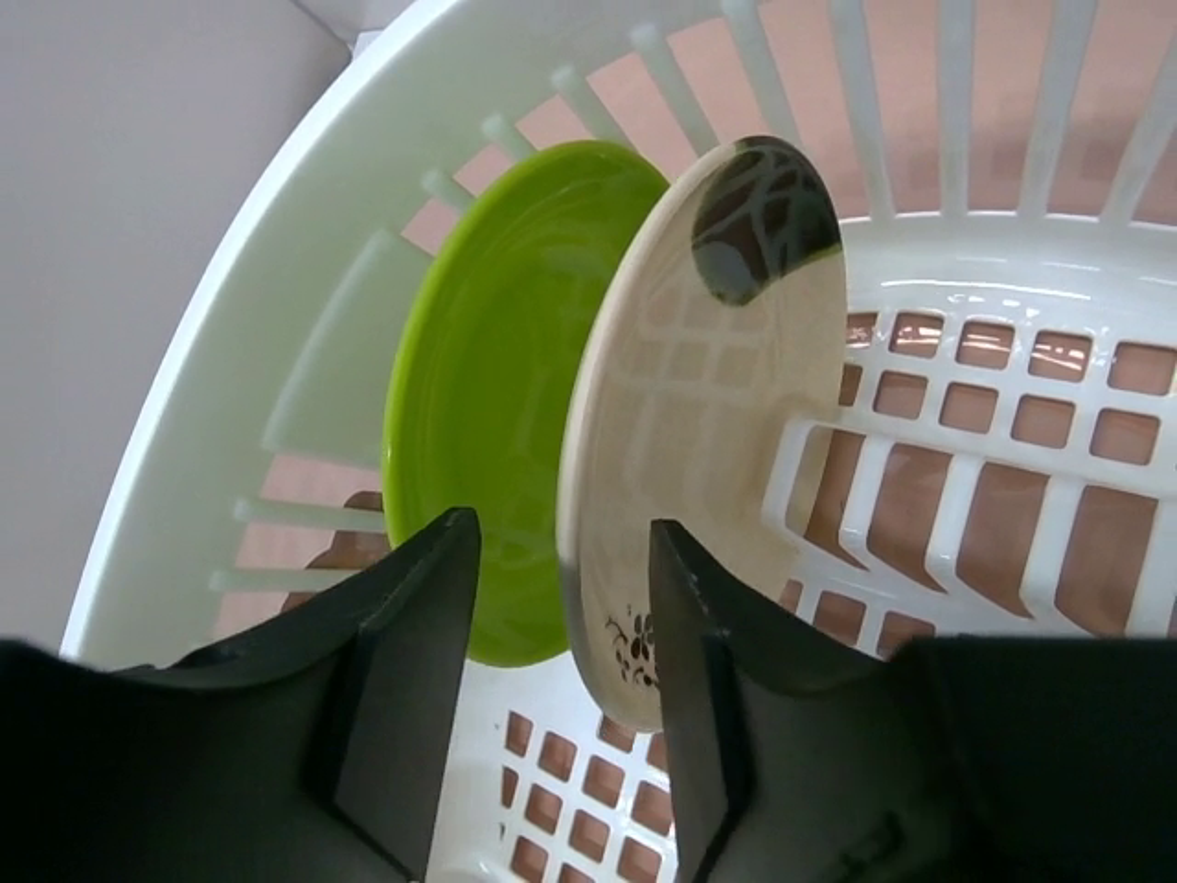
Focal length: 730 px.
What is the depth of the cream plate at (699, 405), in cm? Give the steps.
Real span: about 13.7 cm
Edges: (615, 718), (779, 141)
Span in pixels = sqrt((779 - 615)^2 + (718 - 141)^2) = 600 px
Distance from the camera = focal length * real span / span in pixels = 730 * 13.7 / 600 = 16.7 cm
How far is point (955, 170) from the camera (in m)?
0.20
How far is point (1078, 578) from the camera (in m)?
0.19
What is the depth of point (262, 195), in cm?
17.6
